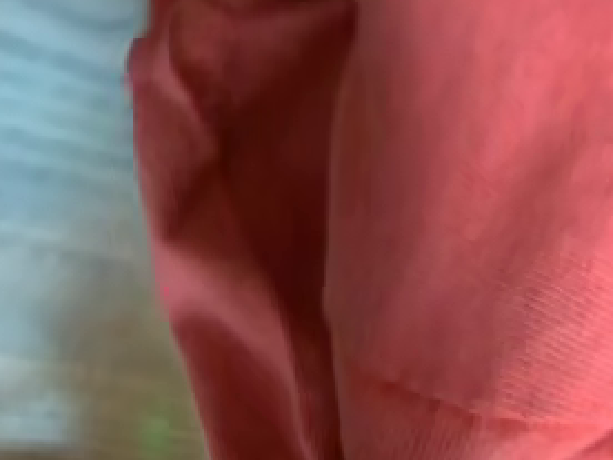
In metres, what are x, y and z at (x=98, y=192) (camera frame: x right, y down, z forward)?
(-0.045, -0.008, 0.166)

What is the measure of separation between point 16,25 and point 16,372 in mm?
101

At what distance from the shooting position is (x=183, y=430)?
0.230m

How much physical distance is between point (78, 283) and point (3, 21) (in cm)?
6.8

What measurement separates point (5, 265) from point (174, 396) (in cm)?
6.6

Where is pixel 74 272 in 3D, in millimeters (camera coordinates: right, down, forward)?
(-55, 10, 180)

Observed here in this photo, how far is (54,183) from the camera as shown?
0.536 ft

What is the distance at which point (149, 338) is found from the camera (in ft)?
0.655

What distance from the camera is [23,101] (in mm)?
150

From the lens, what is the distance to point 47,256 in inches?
6.94

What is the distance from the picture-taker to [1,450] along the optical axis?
0.224 m

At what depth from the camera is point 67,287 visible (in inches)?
7.23

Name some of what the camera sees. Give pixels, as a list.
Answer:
- fabric (563, 194)

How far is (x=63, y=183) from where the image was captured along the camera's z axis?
0.164 metres
